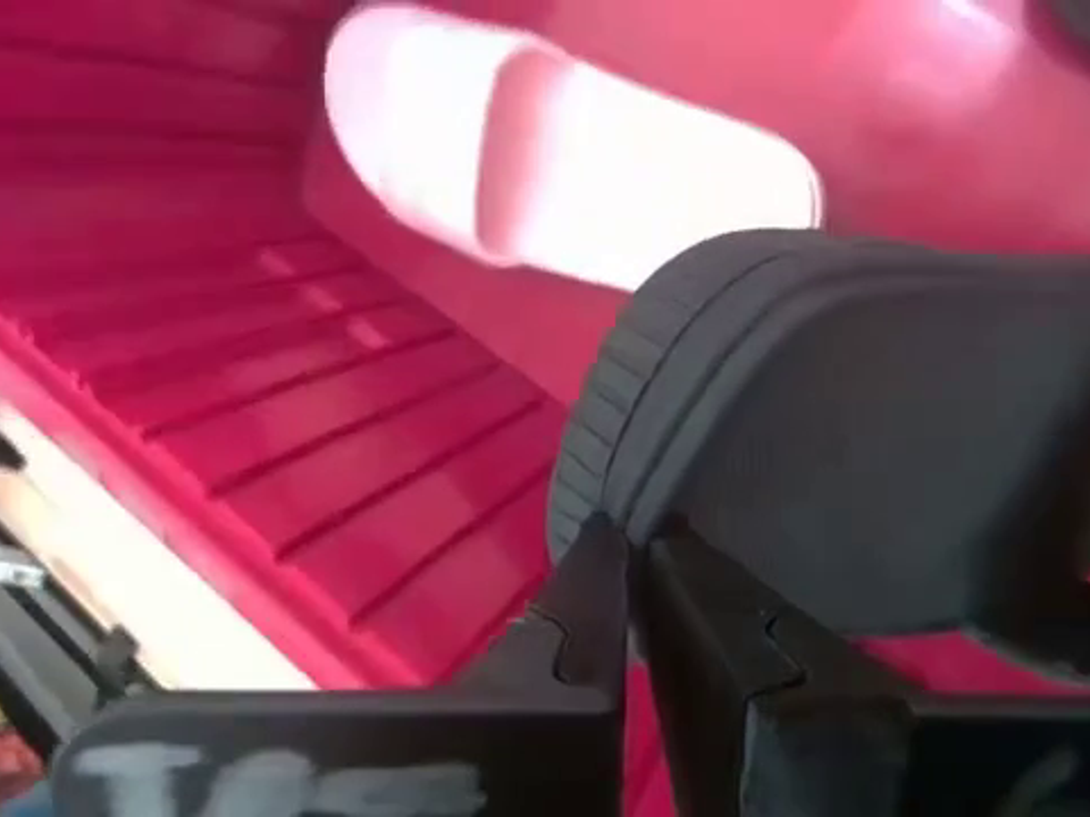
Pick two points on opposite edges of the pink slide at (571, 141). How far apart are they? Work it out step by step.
Actual size ≈ 8.5 cm
Opposite edges: (522, 262), (600, 71)
Size in pixels = √((600 - 522)² + (262 - 71)²) = 206 px
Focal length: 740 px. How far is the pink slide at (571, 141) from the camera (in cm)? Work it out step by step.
Distance = focal length · actual size / size in pixels = 740 · 8.5 / 206 = 30.5 cm
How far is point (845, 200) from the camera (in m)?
0.303
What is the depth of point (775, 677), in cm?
6.1
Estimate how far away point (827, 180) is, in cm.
30.4
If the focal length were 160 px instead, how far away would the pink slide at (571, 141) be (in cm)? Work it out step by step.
Distance = focal length · actual size / size in pixels = 160 · 8.5 / 206 = 6.6 cm
